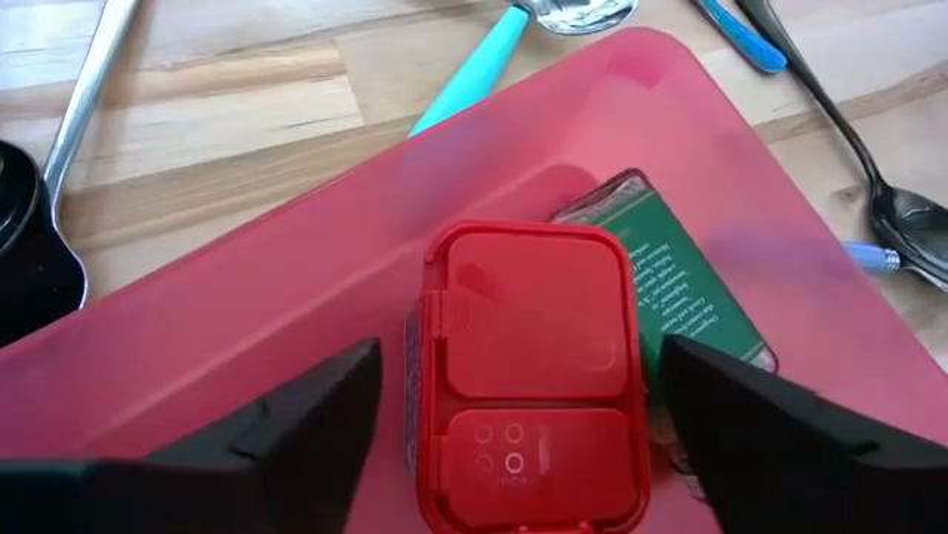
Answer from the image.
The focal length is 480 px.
fingertip offset to the red lid near (x=535, y=450): 0.0 inches right, 0.4 inches down and 0.8 inches back
